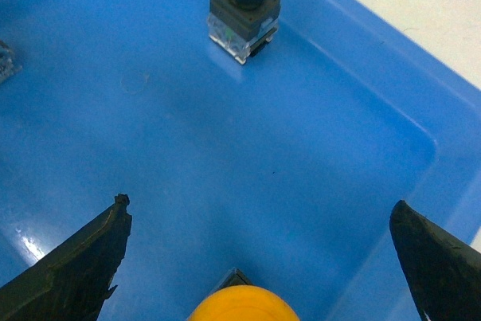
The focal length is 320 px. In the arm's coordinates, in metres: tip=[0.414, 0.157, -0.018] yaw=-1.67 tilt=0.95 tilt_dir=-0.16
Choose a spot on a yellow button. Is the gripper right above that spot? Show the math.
Yellow button: at (242, 307)
Going straight down, the gripper lands at: (238, 241)
Error right in the picture: about -0.005 m
Error up in the picture: about -0.027 m
Picture right, in the arm's axes = (cos(yaw), sin(yaw)) = (cos(-1.67), sin(-1.67)) = (-0.099, -0.995)
Picture up, in the arm's axes = (-sin(yaw), cos(yaw)) = (0.995, -0.099)
Move = error right * picture right + error up * picture up = -0.005 * (-0.099, -0.995) + (-0.027) * (0.995, -0.099) = (-0.026, 0.008) m
Target = tip + move = (0.414, 0.157) + (-0.026, 0.008) = (0.388, 0.165) m
Length of the move = sqrt((-0.026)^2 + 0.008^2) = 0.027 m
Lined up (within 0.02 m)? 0.027 >= 0.02, so no
